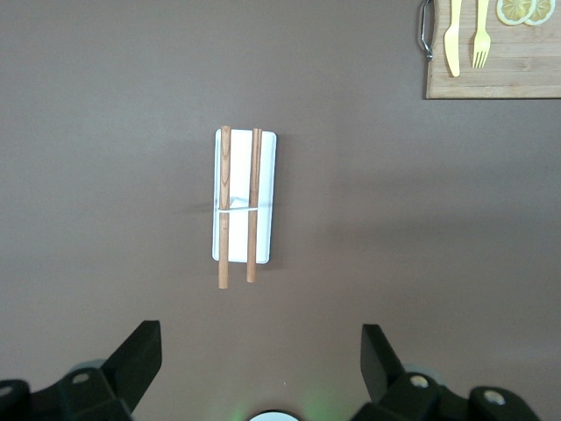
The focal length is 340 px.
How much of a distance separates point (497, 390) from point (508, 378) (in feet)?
2.527

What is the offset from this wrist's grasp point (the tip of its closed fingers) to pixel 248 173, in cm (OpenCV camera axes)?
(-5.1, -13.5, 43.7)

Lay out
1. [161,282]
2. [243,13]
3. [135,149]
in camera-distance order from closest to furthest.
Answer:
[243,13]
[135,149]
[161,282]

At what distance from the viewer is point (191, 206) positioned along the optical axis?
0.619 m

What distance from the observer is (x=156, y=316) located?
25.97 inches

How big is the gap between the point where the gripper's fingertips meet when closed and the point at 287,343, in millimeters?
544

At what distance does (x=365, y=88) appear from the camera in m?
0.582

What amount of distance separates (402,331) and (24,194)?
75.6cm

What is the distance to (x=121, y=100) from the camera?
1.907 ft

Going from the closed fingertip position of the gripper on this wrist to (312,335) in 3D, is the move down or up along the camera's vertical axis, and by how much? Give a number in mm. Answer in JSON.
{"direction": "down", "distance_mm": 177}

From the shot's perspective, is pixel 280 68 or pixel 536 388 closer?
pixel 280 68

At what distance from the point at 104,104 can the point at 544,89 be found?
757mm

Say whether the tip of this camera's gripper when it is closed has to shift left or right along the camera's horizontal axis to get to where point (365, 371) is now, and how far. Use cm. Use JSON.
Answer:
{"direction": "right", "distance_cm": 4.4}

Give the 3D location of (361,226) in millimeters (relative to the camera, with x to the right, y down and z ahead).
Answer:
(145, 23, 629)

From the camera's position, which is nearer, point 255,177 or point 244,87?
point 255,177

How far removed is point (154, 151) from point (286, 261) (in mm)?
310

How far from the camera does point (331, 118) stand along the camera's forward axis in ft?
1.940

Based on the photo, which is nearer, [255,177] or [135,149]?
[255,177]

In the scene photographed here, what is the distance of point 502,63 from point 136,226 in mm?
701

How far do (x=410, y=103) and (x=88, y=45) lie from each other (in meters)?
0.555

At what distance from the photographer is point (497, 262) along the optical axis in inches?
25.34

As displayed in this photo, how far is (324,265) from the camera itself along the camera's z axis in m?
0.643

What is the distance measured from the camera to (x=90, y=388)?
0.101 metres

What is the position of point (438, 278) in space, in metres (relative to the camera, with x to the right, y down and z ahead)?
(0.298, 0.123, 0.649)

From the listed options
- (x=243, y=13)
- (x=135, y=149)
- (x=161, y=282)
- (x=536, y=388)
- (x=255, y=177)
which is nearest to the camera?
(x=255, y=177)

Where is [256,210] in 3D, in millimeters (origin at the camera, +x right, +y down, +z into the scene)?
(-41, -6, 518)

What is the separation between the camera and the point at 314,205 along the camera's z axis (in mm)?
620
